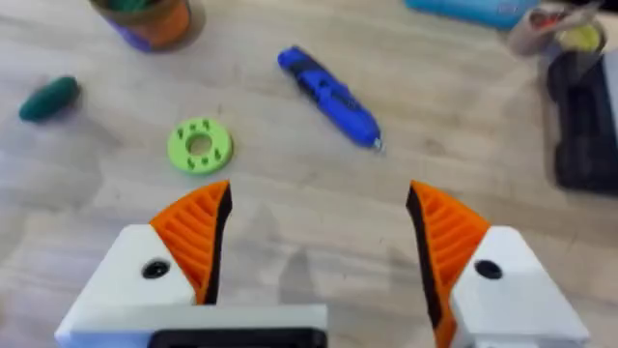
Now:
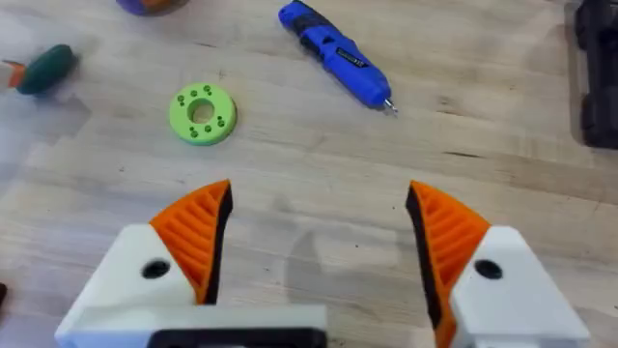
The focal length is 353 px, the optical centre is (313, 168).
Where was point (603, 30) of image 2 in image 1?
[571, 87]
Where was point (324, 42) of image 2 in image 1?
[321, 85]
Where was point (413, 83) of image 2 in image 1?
[400, 126]
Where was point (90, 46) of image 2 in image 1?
[95, 79]
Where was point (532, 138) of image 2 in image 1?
[510, 181]
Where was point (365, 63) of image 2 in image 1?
[357, 106]
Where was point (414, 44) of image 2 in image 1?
[402, 90]
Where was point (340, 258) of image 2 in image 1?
[328, 291]
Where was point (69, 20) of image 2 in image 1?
[77, 53]
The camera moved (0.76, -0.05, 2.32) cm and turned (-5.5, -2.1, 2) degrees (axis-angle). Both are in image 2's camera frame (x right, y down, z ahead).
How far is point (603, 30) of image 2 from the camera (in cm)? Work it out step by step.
Same point in image 1: (571, 87)
Lens distortion: small
Without the rotation = (571, 87) rotated by (5.5, 2.1, -2) degrees = (596, 38)
Disparity in y = 38 - 30 = 8 px, too small to triangulate
Estimated depth ~ 49.7 cm
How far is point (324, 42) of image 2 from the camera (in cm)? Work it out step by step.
Same point in image 1: (321, 85)
Lens distortion: small
Without the rotation = (321, 85) rotated by (5.5, 2.1, -2) degrees = (331, 48)
Disparity in x = 331 - 324 = 7 px, too small to triangulate
Estimated depth ~ 50.2 cm
